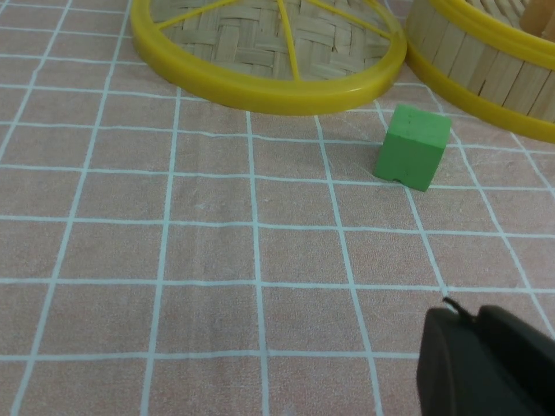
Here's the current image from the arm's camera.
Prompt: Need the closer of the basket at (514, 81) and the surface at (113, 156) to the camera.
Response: the surface at (113, 156)

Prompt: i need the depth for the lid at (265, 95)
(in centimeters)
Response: ~34.9 centimeters

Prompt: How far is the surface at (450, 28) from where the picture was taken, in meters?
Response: ~0.378 meters

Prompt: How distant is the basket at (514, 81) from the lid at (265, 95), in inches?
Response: ~6.7 inches

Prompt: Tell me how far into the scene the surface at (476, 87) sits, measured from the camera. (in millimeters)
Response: ~379 millimeters

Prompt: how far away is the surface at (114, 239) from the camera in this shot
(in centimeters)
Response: ~26.5 centimeters

